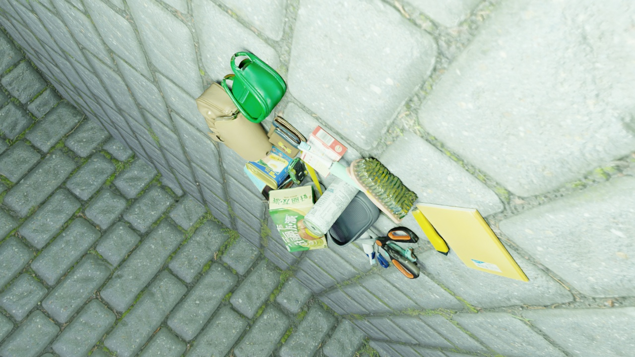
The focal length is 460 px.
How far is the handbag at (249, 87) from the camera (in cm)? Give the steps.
Edges: (231, 58), (281, 98)
True span ≈ 12.5 cm
Apparent span = √((281 - 231)² + (98 - 58)²) = 64 px
Depth = focal length × true span / apparent span = 460 × 12.5 / 64 = 89.8 cm
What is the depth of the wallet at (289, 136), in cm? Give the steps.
Edges: (270, 128), (300, 150)
True span ≈ 8.5 cm
Apparent span = √((300 - 270)² + (150 - 128)²) = 37 px
Depth = focal length × true span / apparent span = 460 × 8.5 / 37 = 105.7 cm
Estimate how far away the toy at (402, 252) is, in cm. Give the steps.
Edges: (388, 241), (416, 261)
True span ≈ 8.8 cm
Apparent span = √((416 - 388)² + (261 - 241)²) = 34 px
Depth = focal length × true span / apparent span = 460 × 8.8 / 34 = 119.1 cm
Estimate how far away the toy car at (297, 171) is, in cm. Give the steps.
Edges: (297, 157), (297, 184)
True span ≈ 6.7 cm
Apparent span = 184 - 157 = 27 px
Depth = focal length × true span / apparent span = 460 × 6.7 / 27 = 114.1 cm
